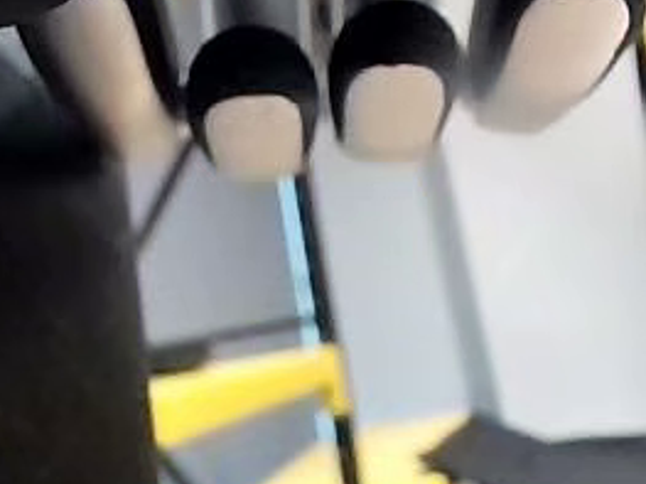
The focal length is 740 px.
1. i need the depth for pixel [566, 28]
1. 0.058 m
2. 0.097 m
2
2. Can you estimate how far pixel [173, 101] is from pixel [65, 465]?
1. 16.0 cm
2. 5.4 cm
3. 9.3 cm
2
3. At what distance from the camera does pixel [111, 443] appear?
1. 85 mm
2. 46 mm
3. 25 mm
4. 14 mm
1
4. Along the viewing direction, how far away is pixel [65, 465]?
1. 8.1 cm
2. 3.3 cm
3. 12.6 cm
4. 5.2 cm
1
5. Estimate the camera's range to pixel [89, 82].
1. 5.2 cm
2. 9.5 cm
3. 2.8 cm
2
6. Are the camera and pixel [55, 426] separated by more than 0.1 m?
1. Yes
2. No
2
